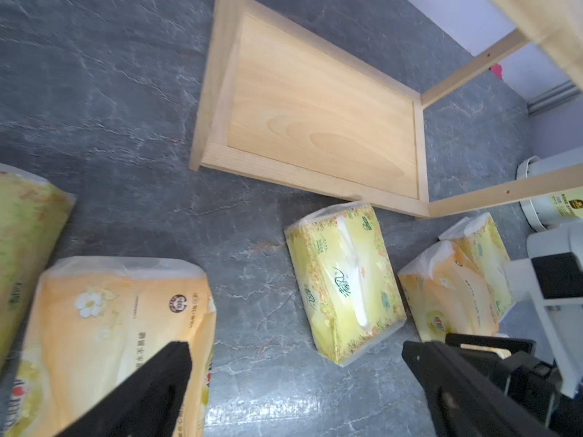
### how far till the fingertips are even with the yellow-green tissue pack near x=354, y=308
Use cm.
10.8

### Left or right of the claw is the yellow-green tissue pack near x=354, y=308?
right

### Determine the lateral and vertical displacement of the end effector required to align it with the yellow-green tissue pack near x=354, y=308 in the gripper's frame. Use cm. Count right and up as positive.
5.1, -9.1

